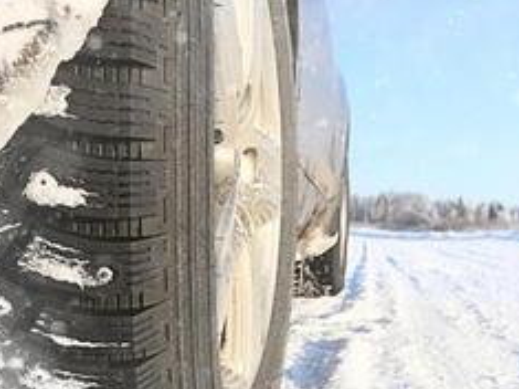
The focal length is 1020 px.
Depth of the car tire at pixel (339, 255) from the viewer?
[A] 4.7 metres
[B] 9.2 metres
A
